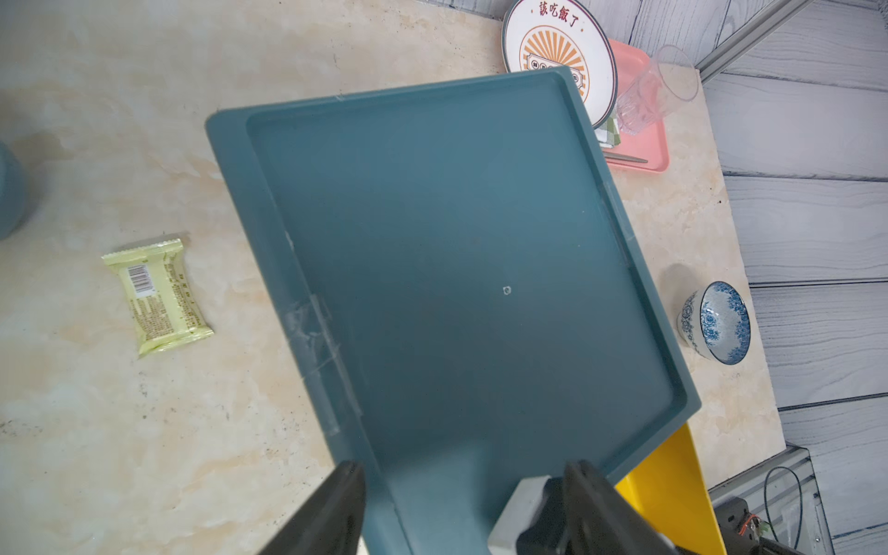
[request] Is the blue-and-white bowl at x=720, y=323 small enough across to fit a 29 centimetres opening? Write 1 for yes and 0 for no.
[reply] 1
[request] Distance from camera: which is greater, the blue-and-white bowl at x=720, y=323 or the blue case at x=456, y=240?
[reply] The blue-and-white bowl.
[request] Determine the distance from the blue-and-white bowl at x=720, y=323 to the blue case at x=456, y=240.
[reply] 561 millimetres.
